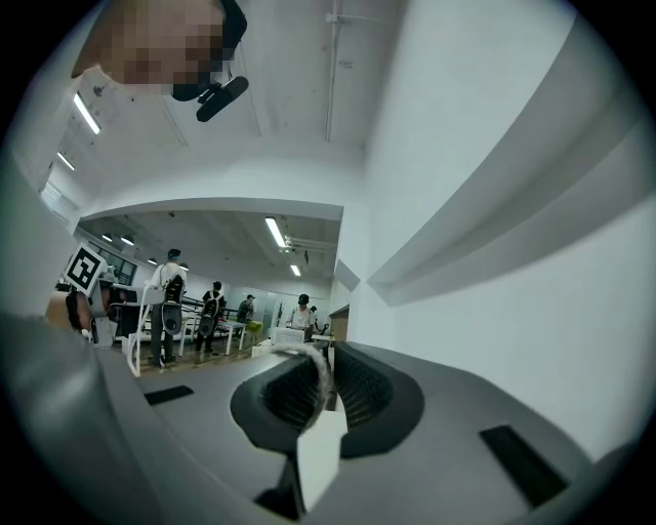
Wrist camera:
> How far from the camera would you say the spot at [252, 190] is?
roughly 51 in
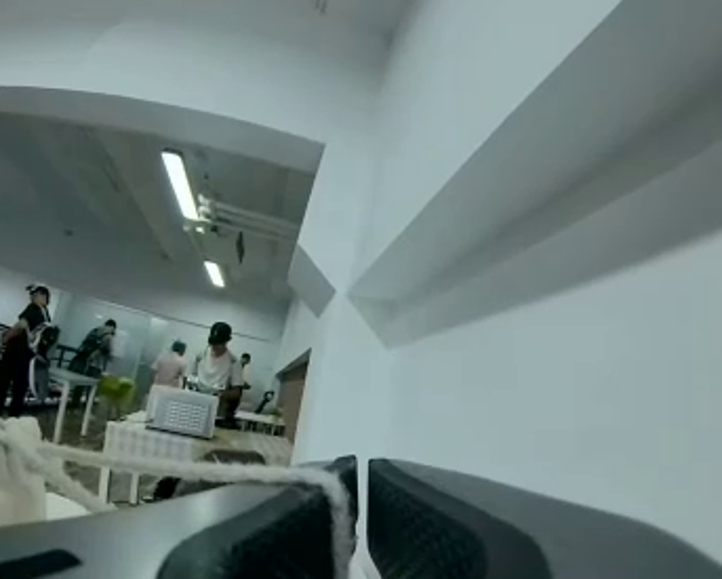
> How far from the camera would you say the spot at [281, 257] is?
roughly 199 in
